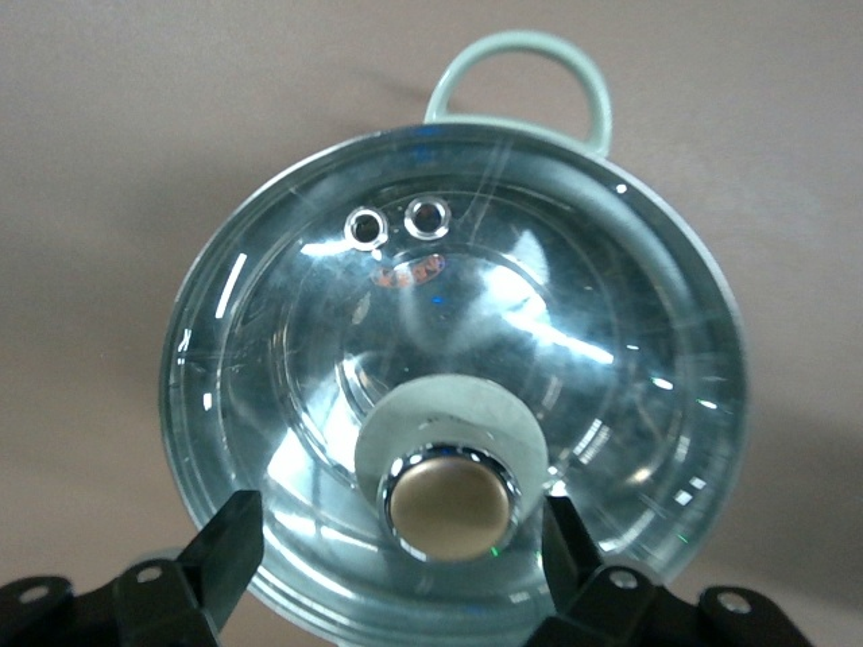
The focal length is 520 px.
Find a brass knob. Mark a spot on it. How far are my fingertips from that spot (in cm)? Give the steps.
Where the fingertips would meet: at (402, 526), depth ~ 16.4 cm
Brass knob: at (451, 511), depth ~ 15.1 cm
Forward = object depth - fingertip depth = 15.1 - 16.4 = -1.3 cm
Right of the fingertips ~ 1.5 cm
Down from the fingertips ~ -1.0 cm
Total distance = sqrt(forward**2 + right**2 + down**2) = sqrt((-1.3)**2 + 1.5**2 + (-1.0)**2) = 2.2 cm
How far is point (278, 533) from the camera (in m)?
0.237
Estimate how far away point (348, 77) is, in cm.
30.3
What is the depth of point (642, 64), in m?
0.298
